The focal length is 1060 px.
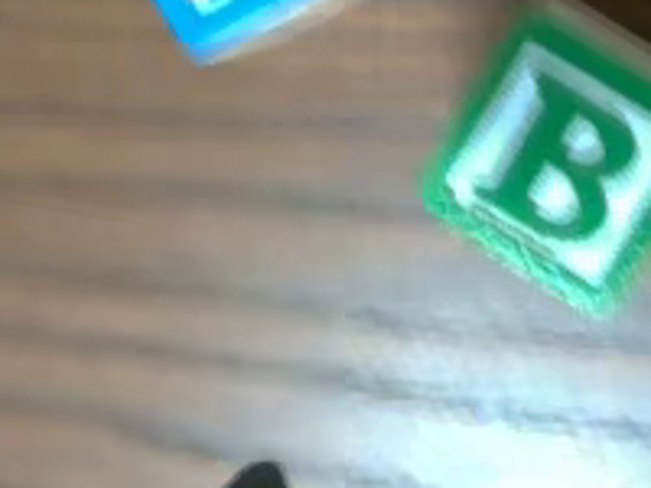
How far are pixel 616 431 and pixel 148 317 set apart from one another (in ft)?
0.27

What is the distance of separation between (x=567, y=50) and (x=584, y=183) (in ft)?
0.06

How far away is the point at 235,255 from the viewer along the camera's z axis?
0.598 feet

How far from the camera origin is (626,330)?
0.543ft

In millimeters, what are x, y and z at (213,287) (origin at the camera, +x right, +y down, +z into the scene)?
(-18, 7, 185)

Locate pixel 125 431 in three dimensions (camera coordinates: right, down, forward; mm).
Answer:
(-33, 32, 198)

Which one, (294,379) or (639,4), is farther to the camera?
(294,379)

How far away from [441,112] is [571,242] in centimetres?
4.0

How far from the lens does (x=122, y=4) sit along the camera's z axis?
0.18 metres

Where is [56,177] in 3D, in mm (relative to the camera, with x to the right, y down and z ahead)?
(-43, -12, 188)

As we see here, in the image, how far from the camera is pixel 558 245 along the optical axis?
0.439 ft

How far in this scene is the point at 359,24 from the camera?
0.17 meters

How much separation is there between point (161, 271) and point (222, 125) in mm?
28

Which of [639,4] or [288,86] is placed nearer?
[639,4]

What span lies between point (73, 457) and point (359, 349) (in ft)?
0.19

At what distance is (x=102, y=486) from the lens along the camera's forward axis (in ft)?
0.67

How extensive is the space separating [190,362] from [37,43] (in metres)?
0.06

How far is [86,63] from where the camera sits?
18.1 centimetres

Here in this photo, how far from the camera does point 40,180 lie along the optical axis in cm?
18.9

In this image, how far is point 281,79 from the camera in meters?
0.17
